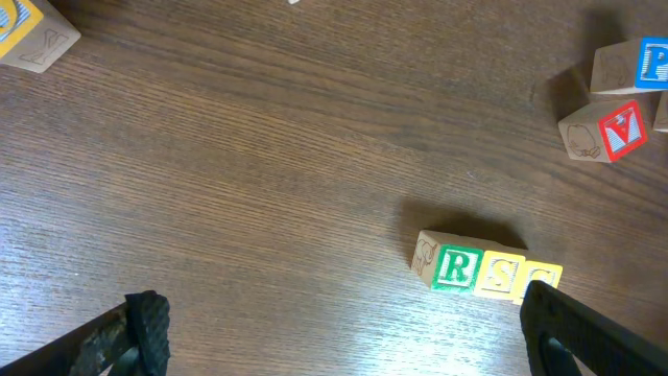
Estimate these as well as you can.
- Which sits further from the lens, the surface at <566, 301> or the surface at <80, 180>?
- The surface at <80, 180>.
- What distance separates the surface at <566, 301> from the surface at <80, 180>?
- 9.0 inches.
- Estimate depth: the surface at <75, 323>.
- 7.9 inches.
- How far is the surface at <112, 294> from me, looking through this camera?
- 7.9 inches.
